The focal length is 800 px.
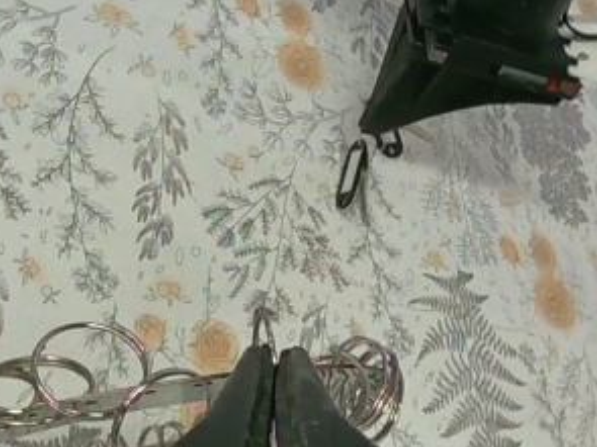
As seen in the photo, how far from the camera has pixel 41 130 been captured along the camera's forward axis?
0.427 m

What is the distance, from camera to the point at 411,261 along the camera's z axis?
1.776 feet

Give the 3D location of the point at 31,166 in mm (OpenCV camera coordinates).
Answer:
(-141, -30, 416)

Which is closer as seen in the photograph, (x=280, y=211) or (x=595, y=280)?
(x=280, y=211)

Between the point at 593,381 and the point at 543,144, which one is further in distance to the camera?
the point at 543,144

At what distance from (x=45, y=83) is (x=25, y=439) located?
19.5 cm

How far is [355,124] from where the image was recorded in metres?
0.563

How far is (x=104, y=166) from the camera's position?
44.0 cm

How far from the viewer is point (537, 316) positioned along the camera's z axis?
591mm

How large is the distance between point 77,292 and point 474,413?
0.273m

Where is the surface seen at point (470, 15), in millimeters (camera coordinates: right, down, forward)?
(94, -114, 441)

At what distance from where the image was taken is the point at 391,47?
485 millimetres

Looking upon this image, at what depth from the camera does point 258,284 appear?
0.465m

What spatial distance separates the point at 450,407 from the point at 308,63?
0.833ft

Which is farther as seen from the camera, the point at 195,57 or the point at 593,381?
the point at 593,381

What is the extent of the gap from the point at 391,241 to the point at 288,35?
0.530 ft

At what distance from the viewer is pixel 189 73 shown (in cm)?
49.9

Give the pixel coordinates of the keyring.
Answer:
[33,387]
